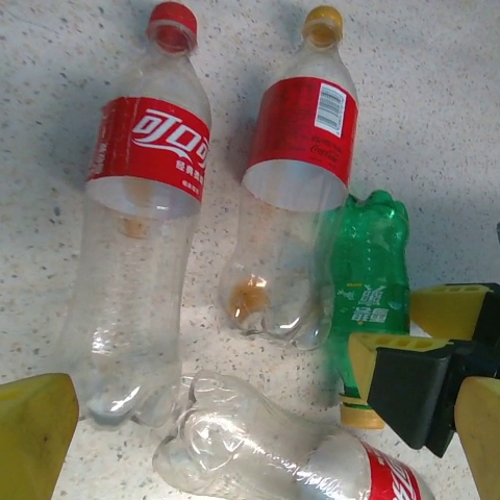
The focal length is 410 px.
To avoid the gold cap at (323,18), the gripper should sidestep left.
For the gold cap at (323,18) to get to the red cap at (174,16), it must be dragged across the image to the left.
The vertical direction in the image that takes the gripper toward the red cap at (174,16) is up.
